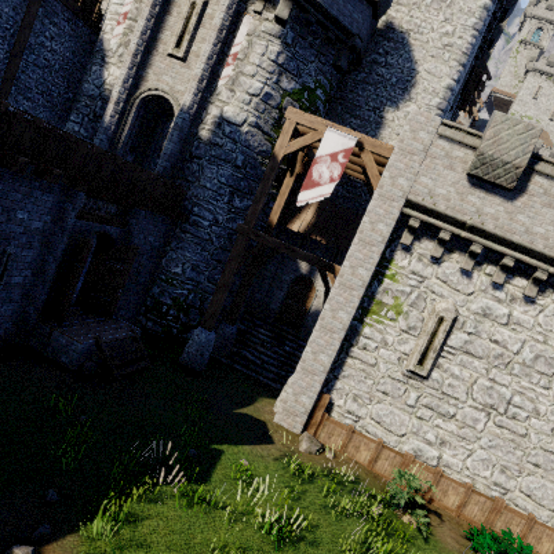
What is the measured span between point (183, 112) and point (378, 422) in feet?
43.8

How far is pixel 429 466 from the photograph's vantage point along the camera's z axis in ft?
44.3

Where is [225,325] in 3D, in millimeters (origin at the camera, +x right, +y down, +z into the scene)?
(-2114, 2086, 18501)

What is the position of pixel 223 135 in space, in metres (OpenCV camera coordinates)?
(-2.01, -5.45, 17.52)

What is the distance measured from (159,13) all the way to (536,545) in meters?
22.8

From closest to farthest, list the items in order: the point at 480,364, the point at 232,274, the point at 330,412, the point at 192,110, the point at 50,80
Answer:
1. the point at 480,364
2. the point at 330,412
3. the point at 232,274
4. the point at 192,110
5. the point at 50,80

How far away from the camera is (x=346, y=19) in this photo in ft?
58.1

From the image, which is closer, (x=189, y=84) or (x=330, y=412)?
(x=330, y=412)

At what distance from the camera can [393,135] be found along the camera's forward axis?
65.3ft

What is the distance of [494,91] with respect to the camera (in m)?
76.6

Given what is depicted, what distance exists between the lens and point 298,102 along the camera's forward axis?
59.9 feet

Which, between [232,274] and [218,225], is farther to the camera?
[218,225]

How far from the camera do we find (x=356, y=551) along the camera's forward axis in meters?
9.10

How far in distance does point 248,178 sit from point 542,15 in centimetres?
8367

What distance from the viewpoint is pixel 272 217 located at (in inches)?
718

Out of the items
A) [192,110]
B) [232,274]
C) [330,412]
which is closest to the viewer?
[330,412]

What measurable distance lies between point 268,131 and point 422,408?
39.3ft

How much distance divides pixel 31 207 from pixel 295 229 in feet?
36.2

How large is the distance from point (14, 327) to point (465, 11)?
21.2m

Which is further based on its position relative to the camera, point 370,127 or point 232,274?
point 370,127

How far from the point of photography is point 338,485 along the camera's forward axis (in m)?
11.9

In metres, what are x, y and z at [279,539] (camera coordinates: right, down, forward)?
(0.06, 5.34, 8.73)

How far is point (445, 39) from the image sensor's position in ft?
63.8
